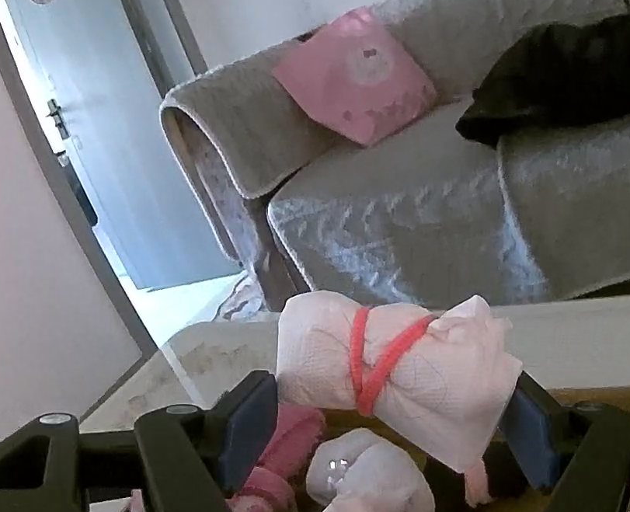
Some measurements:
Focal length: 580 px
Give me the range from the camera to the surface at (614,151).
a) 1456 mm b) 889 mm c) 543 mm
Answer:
b) 889 mm
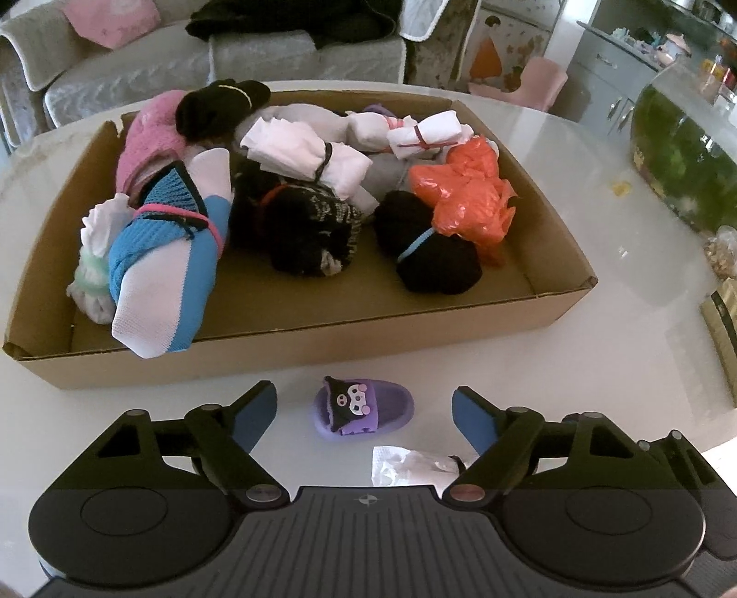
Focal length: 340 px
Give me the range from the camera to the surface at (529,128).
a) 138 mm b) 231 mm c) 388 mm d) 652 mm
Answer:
c) 388 mm
